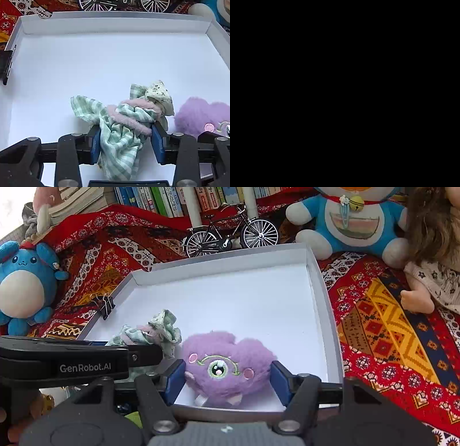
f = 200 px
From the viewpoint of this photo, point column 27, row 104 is 0.195 metres away.
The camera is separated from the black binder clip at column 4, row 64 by 0.186 metres.
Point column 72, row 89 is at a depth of 0.216 metres.
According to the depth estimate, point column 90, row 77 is 0.228 metres from the camera.
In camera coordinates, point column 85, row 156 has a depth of 0.102 metres.
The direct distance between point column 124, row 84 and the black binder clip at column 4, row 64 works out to 0.134 metres.
